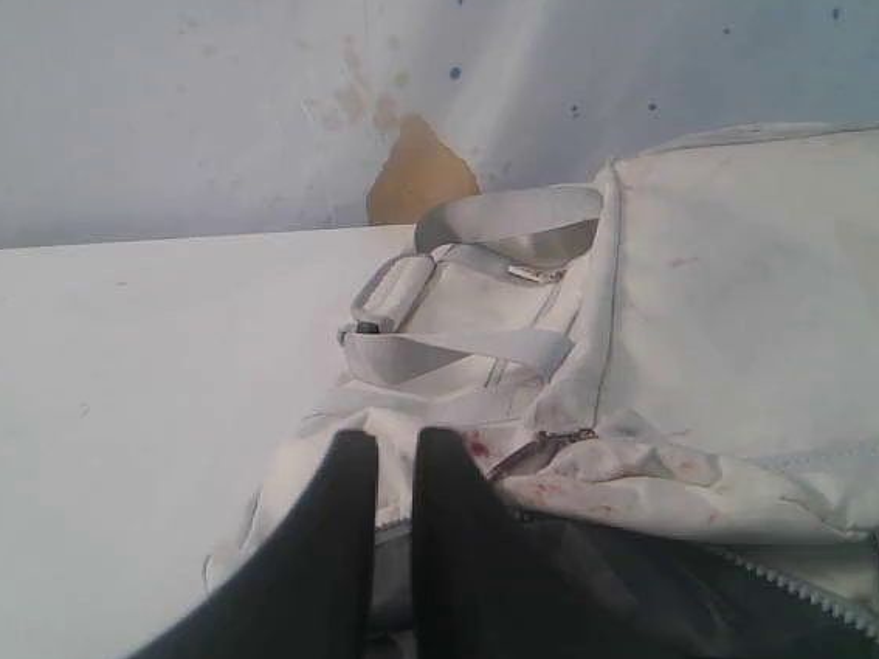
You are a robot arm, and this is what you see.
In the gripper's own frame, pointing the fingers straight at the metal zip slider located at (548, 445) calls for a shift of 2.5 in right and 3.8 in down.
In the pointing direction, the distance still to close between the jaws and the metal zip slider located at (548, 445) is 6.2 in.
